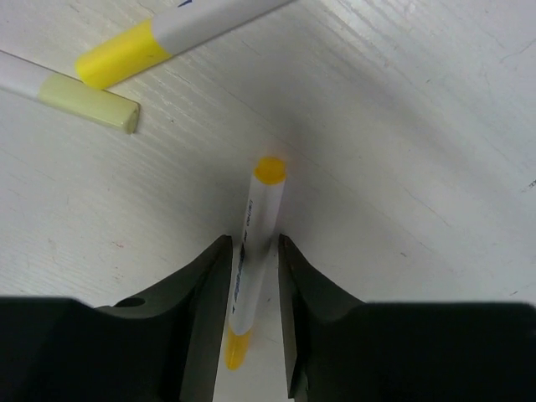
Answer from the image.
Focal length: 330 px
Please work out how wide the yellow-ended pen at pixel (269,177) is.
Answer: Approximately 1.2 cm
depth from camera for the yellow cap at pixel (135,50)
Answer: Approximately 10.5 cm
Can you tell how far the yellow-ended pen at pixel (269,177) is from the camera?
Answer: Approximately 12.5 cm
